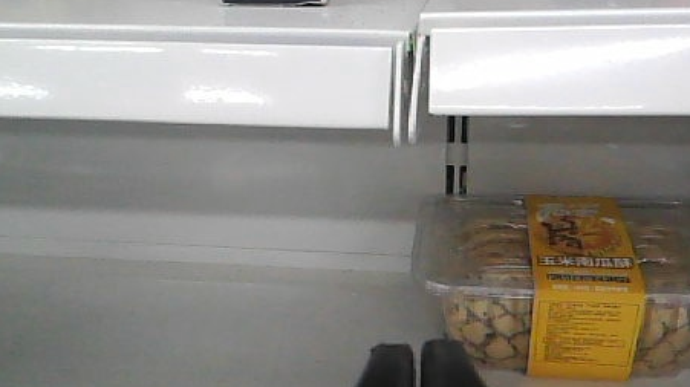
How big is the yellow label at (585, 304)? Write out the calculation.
Physical size ≈ 15.0 cm
Edge pixels: (584, 198), (587, 379)
Apparent size = sqrt((587 - 584)^2 + (379 - 198)^2) = 181 px
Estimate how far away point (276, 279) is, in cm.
70.2
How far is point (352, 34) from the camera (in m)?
0.275
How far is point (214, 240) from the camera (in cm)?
71.6
